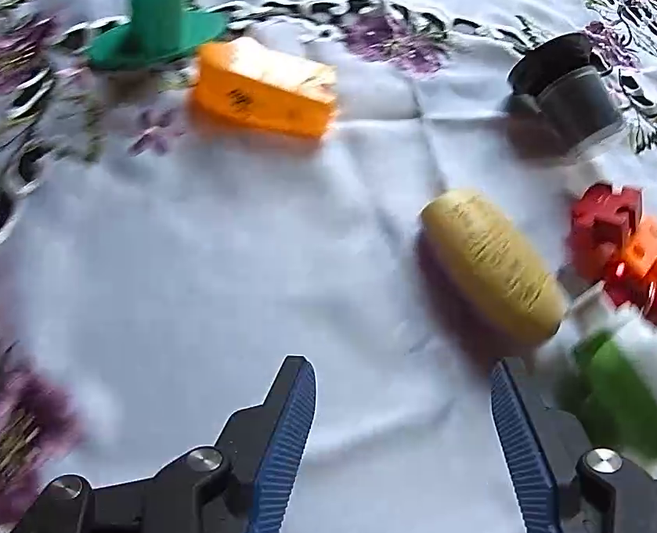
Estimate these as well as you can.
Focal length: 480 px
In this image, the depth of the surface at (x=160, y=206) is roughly 18.8 centimetres.
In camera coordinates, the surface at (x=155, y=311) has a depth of 16.9 centimetres.
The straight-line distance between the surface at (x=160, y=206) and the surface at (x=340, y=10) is 17.0 centimetres.
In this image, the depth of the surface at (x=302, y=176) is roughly 20.8 centimetres.
